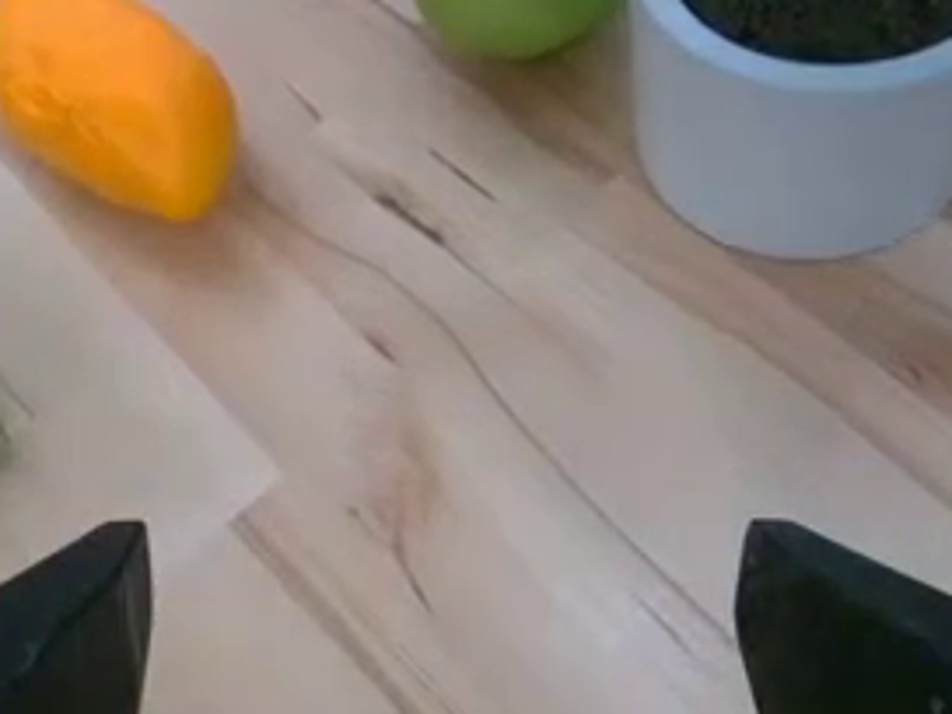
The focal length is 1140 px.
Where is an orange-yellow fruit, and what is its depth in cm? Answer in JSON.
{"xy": [103, 89], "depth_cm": 32.9}
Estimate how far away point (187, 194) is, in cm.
32.9
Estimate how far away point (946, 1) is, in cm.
25.1
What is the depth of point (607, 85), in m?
0.346
